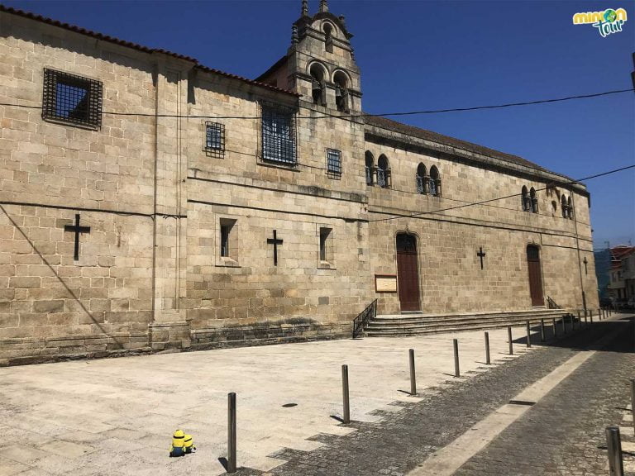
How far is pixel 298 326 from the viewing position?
1694 cm

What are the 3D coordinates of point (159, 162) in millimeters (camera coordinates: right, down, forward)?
(-4863, -2324, 14281)

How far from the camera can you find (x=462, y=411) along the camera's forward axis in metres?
6.69

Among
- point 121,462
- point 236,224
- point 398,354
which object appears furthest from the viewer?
point 236,224

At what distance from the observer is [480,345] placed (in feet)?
49.9

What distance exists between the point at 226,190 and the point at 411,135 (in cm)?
1157

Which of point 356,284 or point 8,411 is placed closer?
point 8,411

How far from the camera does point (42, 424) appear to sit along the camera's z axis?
6.01 meters

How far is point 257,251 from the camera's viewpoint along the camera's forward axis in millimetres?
16422

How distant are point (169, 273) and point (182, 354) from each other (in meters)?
2.40

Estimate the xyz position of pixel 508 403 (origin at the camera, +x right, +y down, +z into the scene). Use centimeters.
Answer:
(294, 255, 716)

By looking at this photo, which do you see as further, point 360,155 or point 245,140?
point 360,155

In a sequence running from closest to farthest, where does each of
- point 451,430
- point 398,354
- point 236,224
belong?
point 451,430, point 398,354, point 236,224

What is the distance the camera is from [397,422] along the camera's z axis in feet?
20.3

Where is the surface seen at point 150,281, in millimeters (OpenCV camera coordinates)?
(-4924, 1283, 13742)

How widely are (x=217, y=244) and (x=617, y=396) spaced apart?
11561 mm

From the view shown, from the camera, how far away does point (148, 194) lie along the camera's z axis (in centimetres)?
1404

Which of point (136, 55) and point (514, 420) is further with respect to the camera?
point (136, 55)

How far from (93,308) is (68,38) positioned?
767cm

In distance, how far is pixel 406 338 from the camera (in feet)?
60.2

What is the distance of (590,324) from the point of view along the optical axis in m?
24.6

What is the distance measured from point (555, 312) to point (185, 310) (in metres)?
23.1

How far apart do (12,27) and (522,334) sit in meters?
20.4
